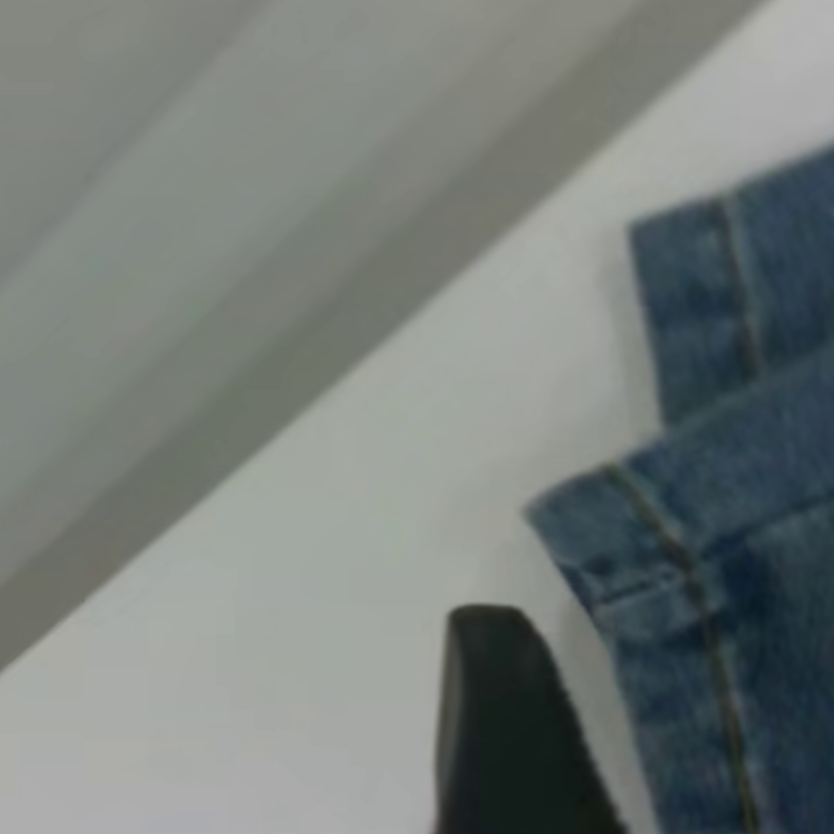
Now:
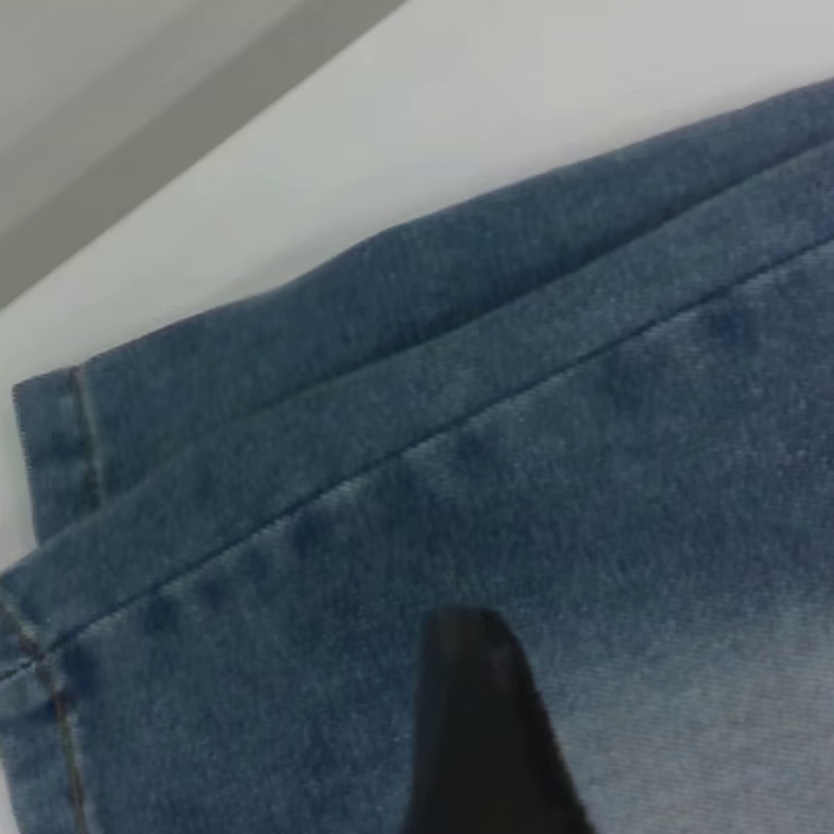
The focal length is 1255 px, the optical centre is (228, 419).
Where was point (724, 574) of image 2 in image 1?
out of view
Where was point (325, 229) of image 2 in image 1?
out of view
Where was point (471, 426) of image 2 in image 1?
out of view
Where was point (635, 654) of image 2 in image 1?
out of view
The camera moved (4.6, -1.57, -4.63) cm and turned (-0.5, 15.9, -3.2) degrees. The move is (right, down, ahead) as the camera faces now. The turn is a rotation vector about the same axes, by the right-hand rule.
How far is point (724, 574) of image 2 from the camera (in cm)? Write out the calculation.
In image 1: out of view, so can't triangulate
Depth ≈ 25.0 cm
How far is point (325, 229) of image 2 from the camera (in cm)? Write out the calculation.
In image 1: out of view, so can't triangulate
Depth ≈ 29.1 cm
